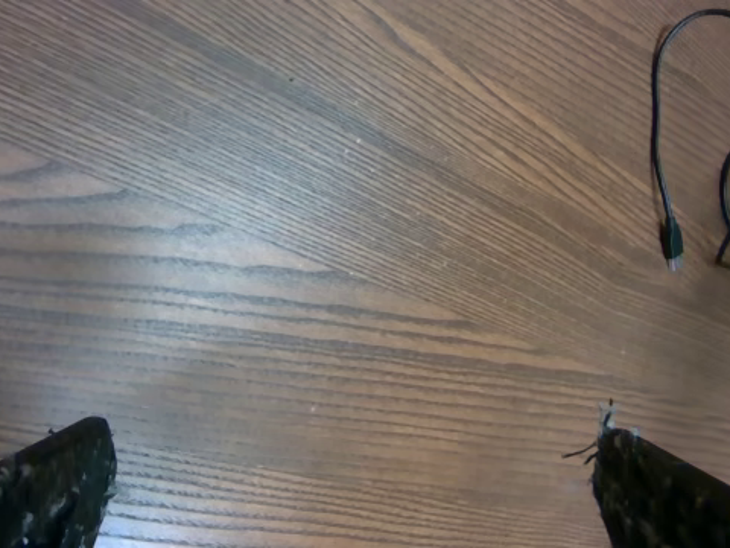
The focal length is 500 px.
[request] Estimate the camera's range to point (224, 490).
[reply] 26.8 centimeters
[request] In terms of depth, which comes first from the camera: point (370, 229) or point (523, 384)?
[reply] Point (370, 229)
[request] What depth does the camera see point (19, 86) at?
[reply] 22.5 centimeters
[request] does point (28, 145) sit further than 10 centimeters away from the lens
Reply YES or NO.
[reply] YES
[request] Can you tell how far point (11, 210) is from the camera?
[reply] 22.4 centimeters
